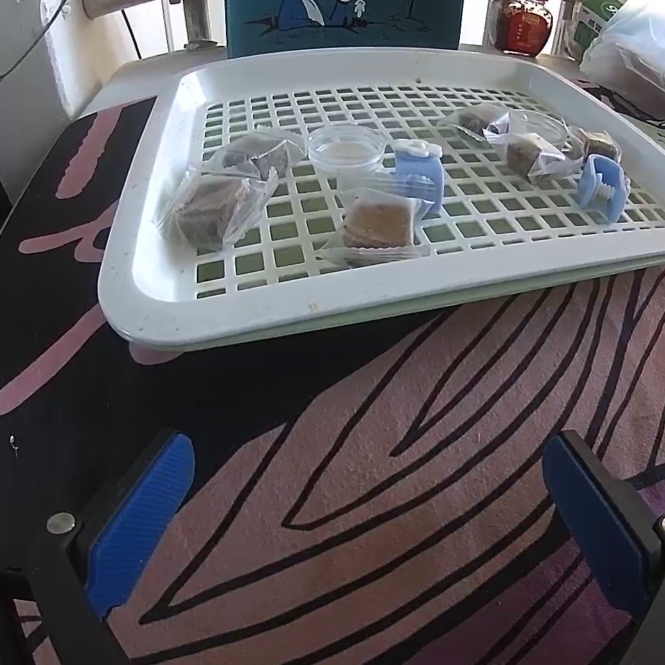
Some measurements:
Operator: The brown snack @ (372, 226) is the target. Which way does the blue clip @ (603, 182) have to move in the image to reach it, right or left?
Robot: Left.
Operator: Horizontally, relative to the blue clip, is the white slotted tray @ (183, 310) left or right in the picture?
Robot: Left.
Operator: Measured from the camera, is the blue clip farther or closer than the white slotted tray @ (183, 310)?
Robot: Farther.
